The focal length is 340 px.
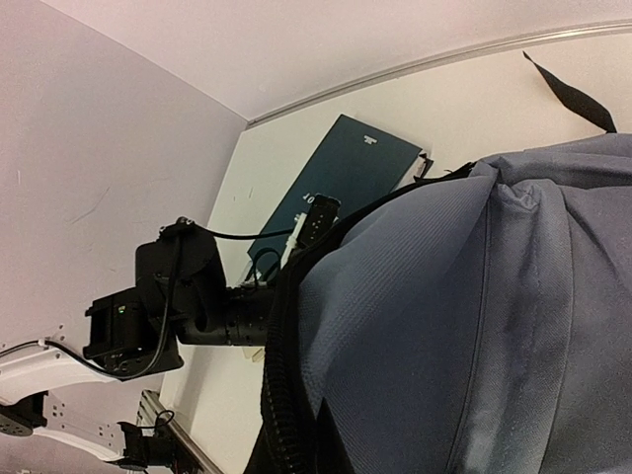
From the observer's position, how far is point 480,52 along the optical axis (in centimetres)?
40.3

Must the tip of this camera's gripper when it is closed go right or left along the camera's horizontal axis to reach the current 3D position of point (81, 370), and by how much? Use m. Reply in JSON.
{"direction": "left", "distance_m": 0.215}

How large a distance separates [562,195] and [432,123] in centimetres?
22.0

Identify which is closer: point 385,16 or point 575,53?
point 575,53

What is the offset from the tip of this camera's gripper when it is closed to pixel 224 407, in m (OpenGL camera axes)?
(-0.147, -0.240, -0.428)

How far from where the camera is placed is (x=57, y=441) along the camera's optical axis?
1.714 ft

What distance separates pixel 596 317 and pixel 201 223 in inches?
31.03

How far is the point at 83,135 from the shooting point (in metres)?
0.603

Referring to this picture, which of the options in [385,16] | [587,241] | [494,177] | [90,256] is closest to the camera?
[587,241]

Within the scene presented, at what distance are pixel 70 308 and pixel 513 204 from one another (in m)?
0.785

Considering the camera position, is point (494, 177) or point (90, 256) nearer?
point (494, 177)

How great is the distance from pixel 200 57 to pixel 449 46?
1.669 ft

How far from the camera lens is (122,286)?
0.676m

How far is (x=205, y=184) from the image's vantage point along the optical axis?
0.810 metres

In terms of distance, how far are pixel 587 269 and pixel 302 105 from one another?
63.2 cm

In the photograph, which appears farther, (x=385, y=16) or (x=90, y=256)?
(x=90, y=256)

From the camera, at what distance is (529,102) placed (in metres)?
0.323

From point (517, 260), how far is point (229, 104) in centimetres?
77.4

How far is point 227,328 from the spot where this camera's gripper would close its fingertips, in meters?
0.206

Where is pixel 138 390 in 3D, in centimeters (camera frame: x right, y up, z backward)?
(-41.1, -37.0, -69.6)

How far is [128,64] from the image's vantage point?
65.3 centimetres

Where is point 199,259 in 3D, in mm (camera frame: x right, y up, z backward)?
(-80, -16, -242)

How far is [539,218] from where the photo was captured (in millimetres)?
255

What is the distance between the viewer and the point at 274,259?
0.499m

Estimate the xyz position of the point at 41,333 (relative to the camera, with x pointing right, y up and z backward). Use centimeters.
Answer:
(-56.1, -20.1, -54.3)

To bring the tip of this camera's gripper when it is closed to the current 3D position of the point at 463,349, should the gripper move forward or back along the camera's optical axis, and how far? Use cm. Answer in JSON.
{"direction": "forward", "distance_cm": 16.4}

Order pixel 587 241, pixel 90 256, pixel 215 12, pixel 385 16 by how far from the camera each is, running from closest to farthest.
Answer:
1. pixel 587 241
2. pixel 385 16
3. pixel 215 12
4. pixel 90 256
